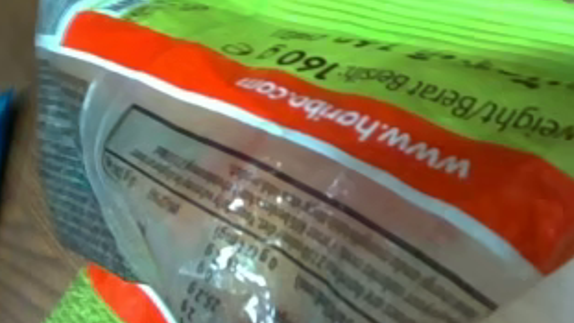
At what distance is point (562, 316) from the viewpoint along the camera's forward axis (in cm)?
26.9

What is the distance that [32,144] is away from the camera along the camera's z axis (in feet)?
1.301

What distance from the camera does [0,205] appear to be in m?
0.398

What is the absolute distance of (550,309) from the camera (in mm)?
270

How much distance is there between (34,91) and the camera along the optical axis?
1.322 ft
